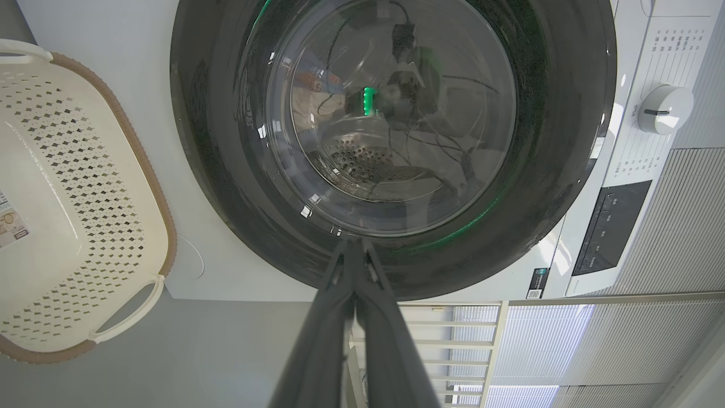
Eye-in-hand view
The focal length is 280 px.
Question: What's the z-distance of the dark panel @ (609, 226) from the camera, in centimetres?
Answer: 34.5

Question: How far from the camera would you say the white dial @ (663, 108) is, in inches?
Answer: 10.3

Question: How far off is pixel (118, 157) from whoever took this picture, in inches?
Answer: 13.8

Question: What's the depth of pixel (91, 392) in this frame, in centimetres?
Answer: 37.4

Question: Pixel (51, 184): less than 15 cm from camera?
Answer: No.

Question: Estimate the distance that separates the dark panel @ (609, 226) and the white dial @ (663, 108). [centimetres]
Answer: 15.3

